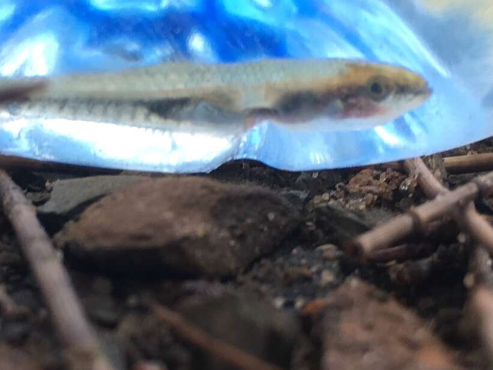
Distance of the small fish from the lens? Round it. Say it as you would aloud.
eight centimetres
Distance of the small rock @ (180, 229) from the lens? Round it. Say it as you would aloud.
eight centimetres
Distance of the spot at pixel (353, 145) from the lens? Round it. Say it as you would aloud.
nine centimetres
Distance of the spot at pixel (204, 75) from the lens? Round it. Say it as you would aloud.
eight centimetres
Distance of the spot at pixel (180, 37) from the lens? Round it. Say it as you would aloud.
nine centimetres
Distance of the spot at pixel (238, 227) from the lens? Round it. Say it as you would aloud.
eight centimetres
